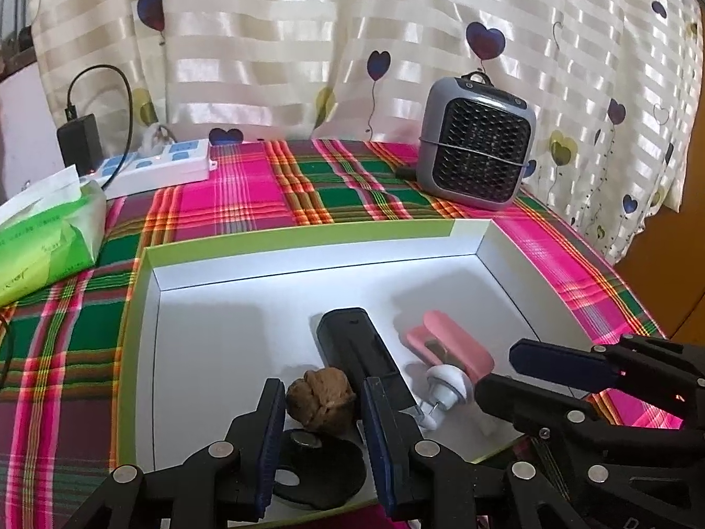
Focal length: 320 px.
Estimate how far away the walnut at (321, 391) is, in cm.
12.8
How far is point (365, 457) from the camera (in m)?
0.127
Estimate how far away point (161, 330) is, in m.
0.167
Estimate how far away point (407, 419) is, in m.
0.091
